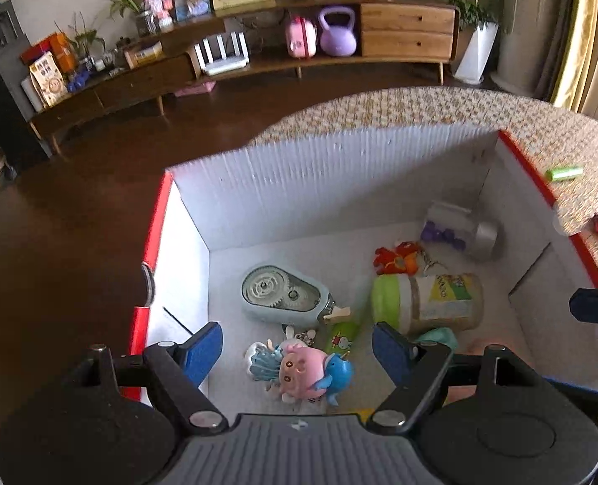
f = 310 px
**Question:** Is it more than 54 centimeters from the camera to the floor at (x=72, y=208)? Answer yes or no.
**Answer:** yes

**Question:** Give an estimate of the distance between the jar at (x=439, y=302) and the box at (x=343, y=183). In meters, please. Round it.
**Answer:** Close to 0.12 meters.

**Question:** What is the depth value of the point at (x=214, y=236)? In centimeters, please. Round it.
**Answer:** Somewhere near 28 centimeters.

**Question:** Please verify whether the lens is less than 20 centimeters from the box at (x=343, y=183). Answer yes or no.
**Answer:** no

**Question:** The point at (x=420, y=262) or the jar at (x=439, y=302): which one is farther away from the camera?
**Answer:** The point at (x=420, y=262).

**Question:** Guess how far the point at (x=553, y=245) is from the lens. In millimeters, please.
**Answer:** 166 millimeters.

